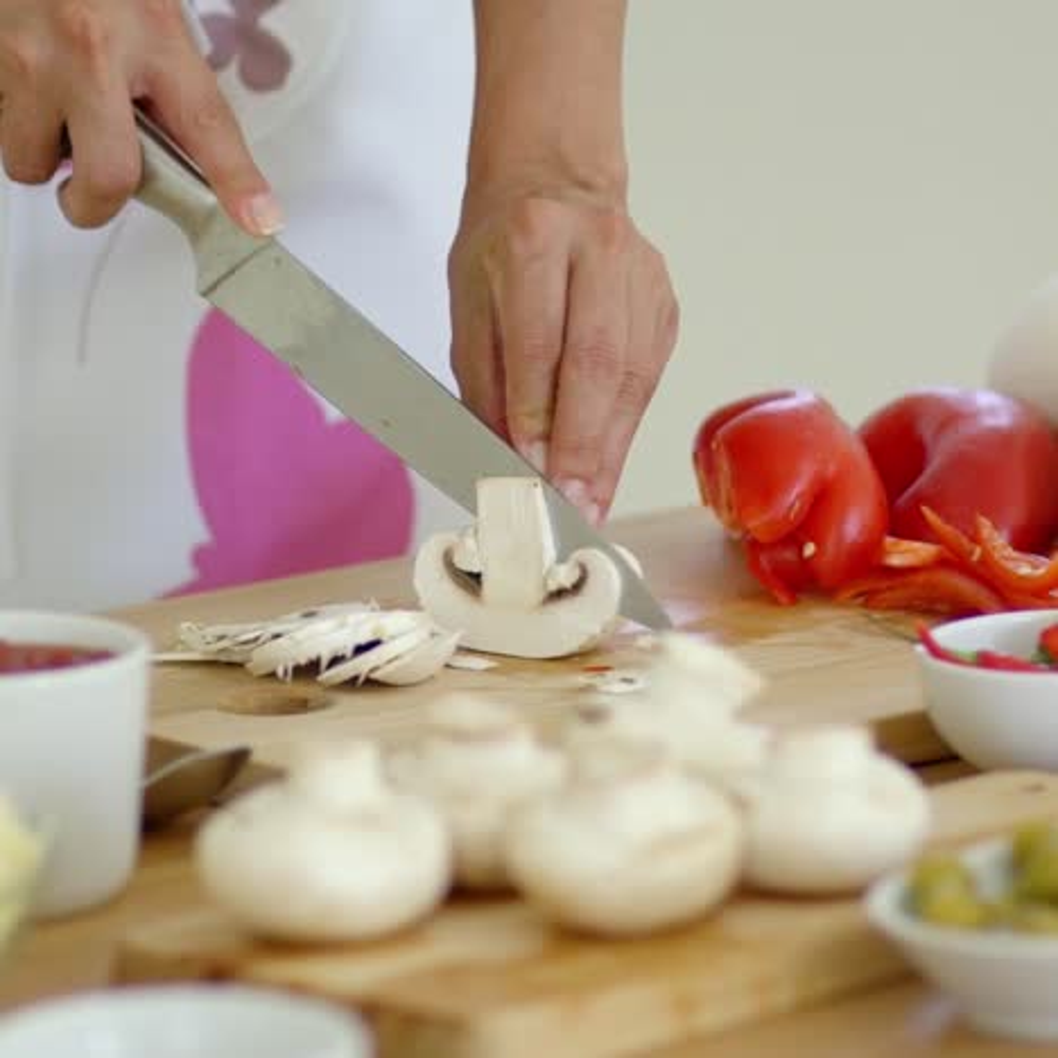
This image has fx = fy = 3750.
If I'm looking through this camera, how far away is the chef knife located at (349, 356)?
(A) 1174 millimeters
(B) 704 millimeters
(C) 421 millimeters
(A) 1174 millimeters
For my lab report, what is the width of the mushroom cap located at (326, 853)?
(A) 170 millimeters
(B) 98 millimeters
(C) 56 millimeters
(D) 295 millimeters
(C) 56 millimeters
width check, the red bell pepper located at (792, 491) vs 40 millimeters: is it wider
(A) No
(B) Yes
(B) Yes
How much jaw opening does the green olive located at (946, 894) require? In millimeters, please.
20 millimeters
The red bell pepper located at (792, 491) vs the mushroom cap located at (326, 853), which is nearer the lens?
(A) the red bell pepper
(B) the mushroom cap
(B) the mushroom cap
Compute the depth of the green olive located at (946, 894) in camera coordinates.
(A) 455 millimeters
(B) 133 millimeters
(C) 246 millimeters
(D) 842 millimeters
(D) 842 millimeters
